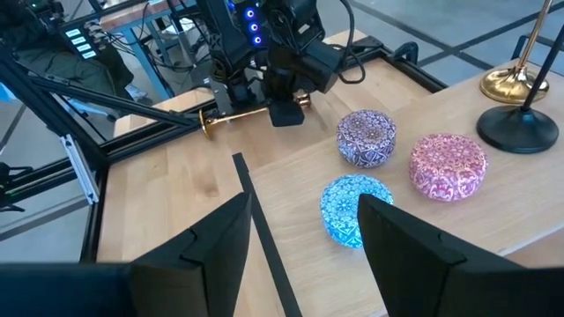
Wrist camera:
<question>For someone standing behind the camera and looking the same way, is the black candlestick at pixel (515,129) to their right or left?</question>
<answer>Right.</answer>
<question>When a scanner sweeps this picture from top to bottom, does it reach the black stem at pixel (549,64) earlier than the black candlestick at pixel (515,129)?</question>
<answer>Yes.</answer>
